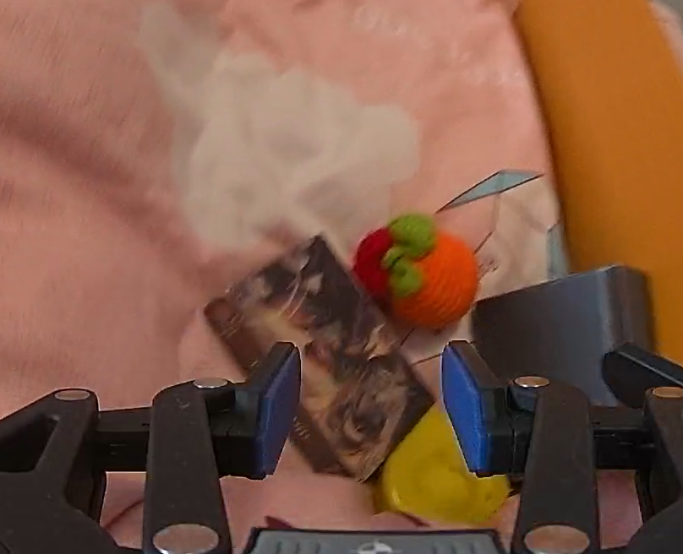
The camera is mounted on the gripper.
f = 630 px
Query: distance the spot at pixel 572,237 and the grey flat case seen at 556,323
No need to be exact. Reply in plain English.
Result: roughly 3 inches
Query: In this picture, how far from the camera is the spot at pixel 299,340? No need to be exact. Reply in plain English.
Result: Around 9 inches.
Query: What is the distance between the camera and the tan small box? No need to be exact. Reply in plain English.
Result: I can't tell, because I don't see any tan small box.
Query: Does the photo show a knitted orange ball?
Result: yes
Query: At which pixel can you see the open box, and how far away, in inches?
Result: I don't see any open box in this image.
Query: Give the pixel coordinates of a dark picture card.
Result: 325,348
